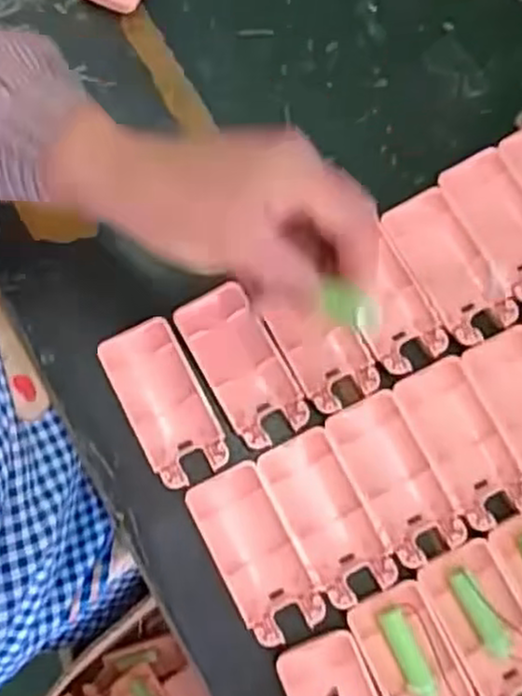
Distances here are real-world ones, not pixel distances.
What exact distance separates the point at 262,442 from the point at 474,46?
302 millimetres

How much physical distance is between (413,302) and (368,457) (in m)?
0.098

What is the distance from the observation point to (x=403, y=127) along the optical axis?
47.3 centimetres

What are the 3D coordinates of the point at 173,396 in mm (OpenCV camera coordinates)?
(-52, 28, 417)

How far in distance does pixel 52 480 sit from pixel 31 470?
1.6cm

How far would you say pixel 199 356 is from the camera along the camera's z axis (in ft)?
1.375

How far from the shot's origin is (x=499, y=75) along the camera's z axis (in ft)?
1.602

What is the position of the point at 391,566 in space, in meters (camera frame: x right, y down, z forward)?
(0.071, 0.121, 0.406)

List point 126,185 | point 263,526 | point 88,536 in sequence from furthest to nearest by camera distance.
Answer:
point 88,536
point 263,526
point 126,185

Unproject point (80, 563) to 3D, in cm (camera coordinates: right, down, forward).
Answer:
(-11.5, 13.7, 44.8)

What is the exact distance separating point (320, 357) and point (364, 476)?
7.3cm

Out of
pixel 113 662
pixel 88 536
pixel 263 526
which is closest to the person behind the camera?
pixel 263 526

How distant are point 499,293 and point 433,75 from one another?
15.4 cm

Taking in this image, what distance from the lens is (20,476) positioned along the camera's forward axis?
380mm

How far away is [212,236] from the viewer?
0.968 ft

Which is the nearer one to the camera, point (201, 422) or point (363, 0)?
point (201, 422)

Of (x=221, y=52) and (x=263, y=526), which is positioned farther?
(x=221, y=52)

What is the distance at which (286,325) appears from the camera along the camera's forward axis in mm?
426

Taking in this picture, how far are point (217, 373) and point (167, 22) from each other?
23.9 centimetres

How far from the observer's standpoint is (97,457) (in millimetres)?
413

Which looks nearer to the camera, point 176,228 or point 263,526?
point 176,228

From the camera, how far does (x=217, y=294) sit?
427mm

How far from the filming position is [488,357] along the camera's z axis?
0.434 meters
